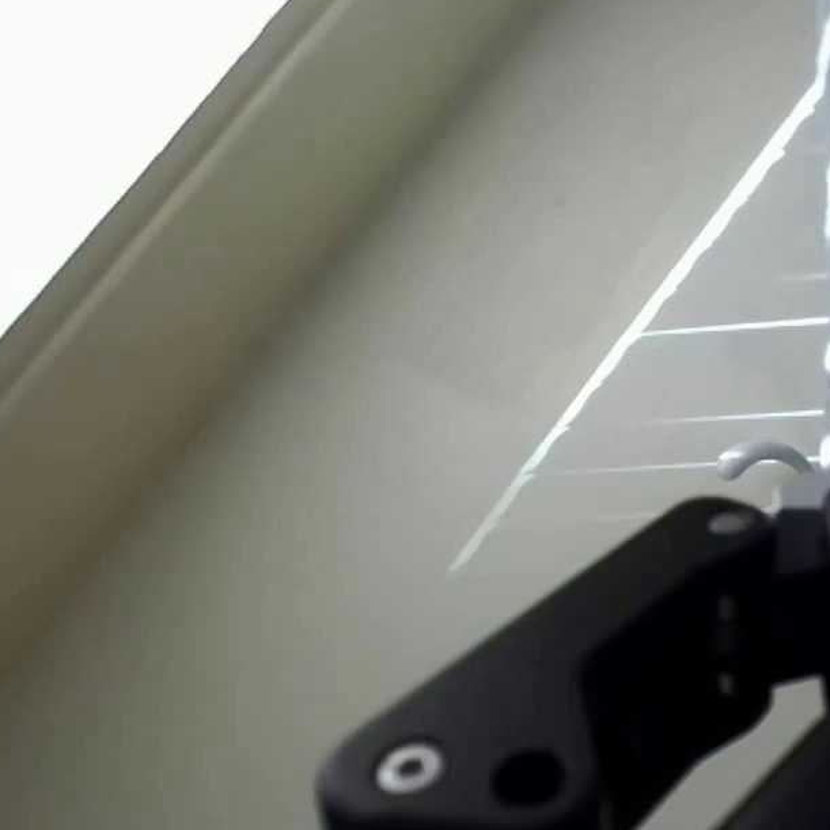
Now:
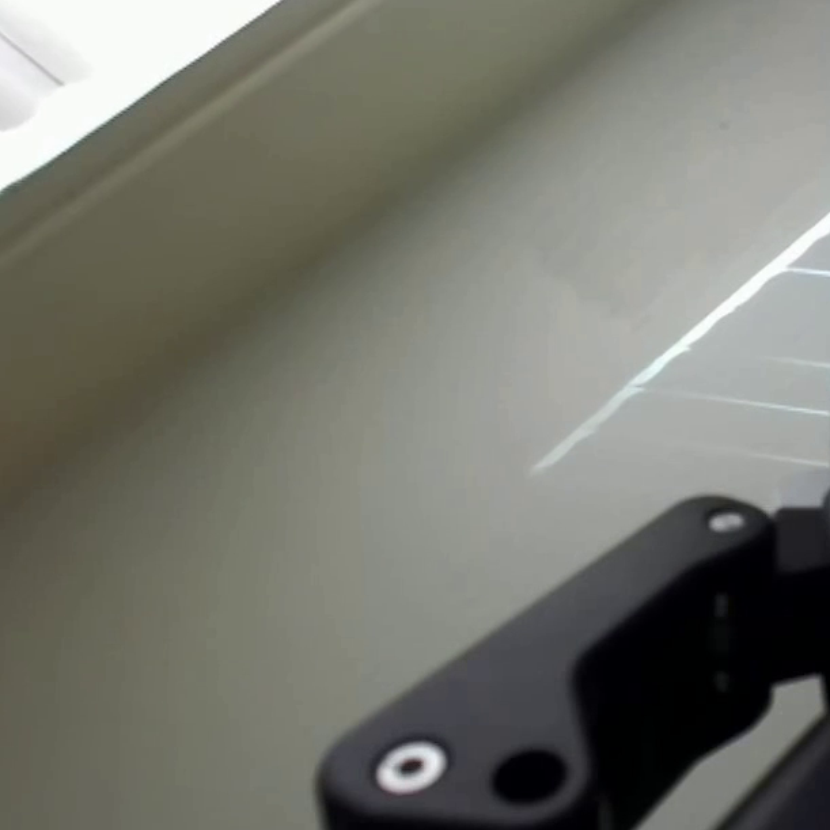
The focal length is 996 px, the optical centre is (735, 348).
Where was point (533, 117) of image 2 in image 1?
[381, 230]
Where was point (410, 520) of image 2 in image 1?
[353, 635]
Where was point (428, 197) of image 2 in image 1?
[301, 328]
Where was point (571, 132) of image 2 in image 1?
[420, 238]
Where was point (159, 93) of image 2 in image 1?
[11, 335]
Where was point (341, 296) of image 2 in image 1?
[243, 439]
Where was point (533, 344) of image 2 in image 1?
[427, 450]
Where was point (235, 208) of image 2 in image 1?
[118, 398]
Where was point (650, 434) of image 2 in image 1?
[548, 514]
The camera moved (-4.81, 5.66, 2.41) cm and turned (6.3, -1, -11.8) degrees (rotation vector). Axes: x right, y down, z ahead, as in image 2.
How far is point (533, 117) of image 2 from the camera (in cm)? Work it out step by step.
Match in image 1: (381, 230)
Lens distortion: small
Without the rotation = (381, 230) rotated by (-6.3, 1, 11.8) degrees = (424, 273)
Parallax in y = 273 - 117 = 156 px
Pixels from centre = 273 - 348 = -75 px
Depth = (focal length · move down - pixels from centre · move ahead) / parallax = (996 · 5.66 - (-75) · 2.41) / 156 = (5637.36 - (-180.75)) / 156 = 5818.11 / 156 = 37.3 cm
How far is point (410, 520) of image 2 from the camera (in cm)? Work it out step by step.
Match in image 1: (353, 635)
Lens distortion: small
Without the rotation = (353, 635) rotated by (-6.3, 1, 11.8) degrees = (297, 668)
Parallax in y = 668 - 520 = 148 px
Pixels from centre = 668 - 348 = 320 px
Depth = (focal length · move down - pixels from centre · move ahead) / parallax = (996 · 5.66 - 320 · 2.41) / 148 = (5637.36 - 771.2) / 148 = 4866.16 / 148 = 32.9 cm
